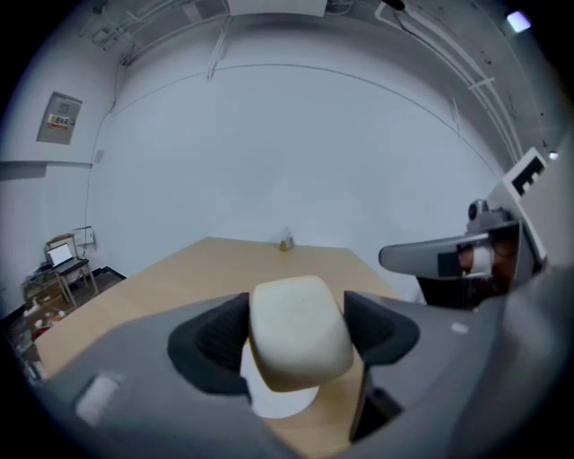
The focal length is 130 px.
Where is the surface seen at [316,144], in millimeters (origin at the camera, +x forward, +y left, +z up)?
(749, -162, 521)

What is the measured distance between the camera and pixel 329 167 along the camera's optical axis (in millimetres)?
782

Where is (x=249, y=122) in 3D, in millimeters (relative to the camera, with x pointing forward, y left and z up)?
(694, 248, 663)

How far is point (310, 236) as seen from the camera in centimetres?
87.0

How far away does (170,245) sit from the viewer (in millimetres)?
816

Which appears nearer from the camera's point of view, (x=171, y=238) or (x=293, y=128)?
(x=293, y=128)

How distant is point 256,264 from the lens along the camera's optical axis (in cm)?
56.4

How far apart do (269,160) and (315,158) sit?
27.8 centimetres

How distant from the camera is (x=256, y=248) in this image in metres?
0.738

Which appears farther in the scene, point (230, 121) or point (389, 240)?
point (389, 240)

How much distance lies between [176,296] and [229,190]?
2.120 feet

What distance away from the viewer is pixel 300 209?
831mm

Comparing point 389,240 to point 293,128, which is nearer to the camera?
point 293,128

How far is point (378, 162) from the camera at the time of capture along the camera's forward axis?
0.784 metres

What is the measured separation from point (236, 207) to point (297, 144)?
0.538m

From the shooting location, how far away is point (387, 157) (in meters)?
0.777

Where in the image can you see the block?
[299, 333]

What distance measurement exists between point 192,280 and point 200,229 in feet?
1.748

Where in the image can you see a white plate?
(284, 402)
